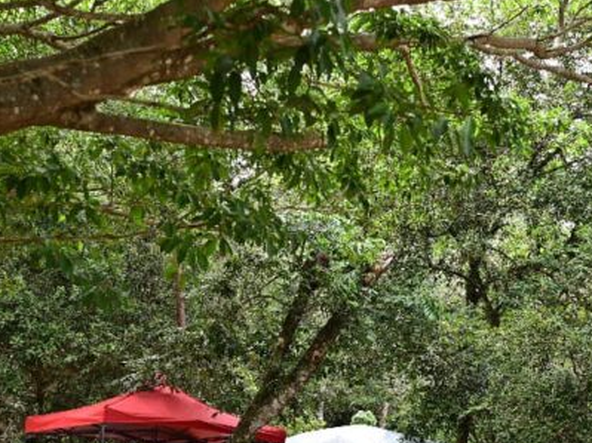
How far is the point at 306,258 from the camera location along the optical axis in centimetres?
1318

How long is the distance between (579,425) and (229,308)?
4.75 m

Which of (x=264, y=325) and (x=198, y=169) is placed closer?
(x=198, y=169)

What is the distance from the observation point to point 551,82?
1581 cm

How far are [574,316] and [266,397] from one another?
404 cm

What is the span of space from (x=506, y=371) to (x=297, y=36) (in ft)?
33.9

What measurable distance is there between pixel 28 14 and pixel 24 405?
34.0 feet

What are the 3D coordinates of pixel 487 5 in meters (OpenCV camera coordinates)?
(1.79, -2.01, 11.05)

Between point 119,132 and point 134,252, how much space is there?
32.2 ft

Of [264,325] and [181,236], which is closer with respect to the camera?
[181,236]

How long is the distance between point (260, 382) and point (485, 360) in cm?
295

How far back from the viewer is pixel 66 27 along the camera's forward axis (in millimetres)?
7853

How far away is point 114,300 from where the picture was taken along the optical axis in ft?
22.7

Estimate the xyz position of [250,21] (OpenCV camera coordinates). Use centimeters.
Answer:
(-18, -76, 451)

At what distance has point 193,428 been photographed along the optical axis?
13.9m

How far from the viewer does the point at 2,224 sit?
270 inches

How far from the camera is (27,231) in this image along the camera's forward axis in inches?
278

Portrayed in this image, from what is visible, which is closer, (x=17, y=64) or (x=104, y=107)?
(x=17, y=64)

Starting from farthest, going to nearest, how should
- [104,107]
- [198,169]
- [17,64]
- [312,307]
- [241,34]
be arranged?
[312,307] > [104,107] > [198,169] > [17,64] > [241,34]

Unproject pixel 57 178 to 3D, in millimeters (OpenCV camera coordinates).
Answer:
(-1268, -224, 6210)

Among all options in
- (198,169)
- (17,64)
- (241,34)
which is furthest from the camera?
(198,169)

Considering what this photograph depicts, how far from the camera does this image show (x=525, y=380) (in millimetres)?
13713

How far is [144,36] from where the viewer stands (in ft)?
16.7
